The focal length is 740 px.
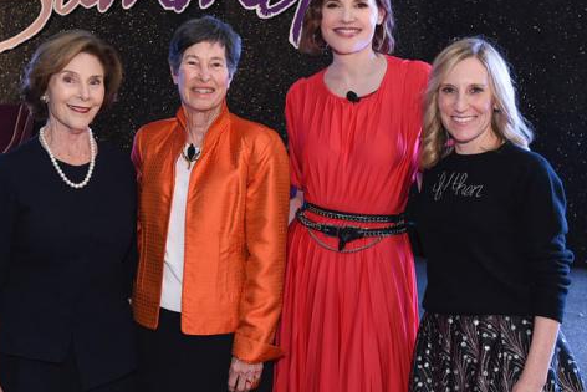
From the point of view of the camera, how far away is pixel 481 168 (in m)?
1.73

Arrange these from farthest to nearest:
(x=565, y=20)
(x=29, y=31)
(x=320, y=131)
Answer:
(x=29, y=31)
(x=565, y=20)
(x=320, y=131)

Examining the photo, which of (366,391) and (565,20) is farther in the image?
(565,20)

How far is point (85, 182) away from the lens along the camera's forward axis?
5.56ft

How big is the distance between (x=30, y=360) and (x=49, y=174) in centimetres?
42

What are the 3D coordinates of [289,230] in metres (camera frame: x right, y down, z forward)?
(-0.01, 0.10, 2.19)

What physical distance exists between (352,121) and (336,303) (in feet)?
1.64

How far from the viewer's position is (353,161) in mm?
2025

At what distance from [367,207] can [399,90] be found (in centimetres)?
33

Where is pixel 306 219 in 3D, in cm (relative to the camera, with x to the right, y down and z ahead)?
(4, 7, 211)

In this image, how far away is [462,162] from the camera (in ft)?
5.84

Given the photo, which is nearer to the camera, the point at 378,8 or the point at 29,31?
the point at 378,8

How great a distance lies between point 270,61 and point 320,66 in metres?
0.43

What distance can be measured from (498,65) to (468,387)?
757mm

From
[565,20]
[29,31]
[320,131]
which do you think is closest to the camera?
[320,131]

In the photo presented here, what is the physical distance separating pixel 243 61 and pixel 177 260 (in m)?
4.37

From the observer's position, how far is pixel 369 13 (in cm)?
205

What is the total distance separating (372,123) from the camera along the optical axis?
79.6 inches

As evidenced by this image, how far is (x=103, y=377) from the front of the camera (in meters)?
1.71

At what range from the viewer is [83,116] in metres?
1.72

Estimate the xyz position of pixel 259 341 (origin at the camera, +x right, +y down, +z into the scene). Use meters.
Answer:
(-0.08, 0.36, 1.81)

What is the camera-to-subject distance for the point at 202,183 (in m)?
1.82

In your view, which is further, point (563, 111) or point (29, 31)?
point (29, 31)
